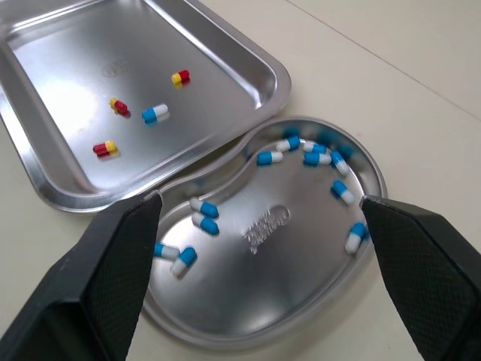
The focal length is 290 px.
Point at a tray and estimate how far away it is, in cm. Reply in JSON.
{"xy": [241, 296], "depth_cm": 17.8}
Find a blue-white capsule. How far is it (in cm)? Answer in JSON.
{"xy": [340, 187], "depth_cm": 21.2}
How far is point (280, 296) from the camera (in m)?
0.176
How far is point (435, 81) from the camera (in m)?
0.278
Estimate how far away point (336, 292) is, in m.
0.168
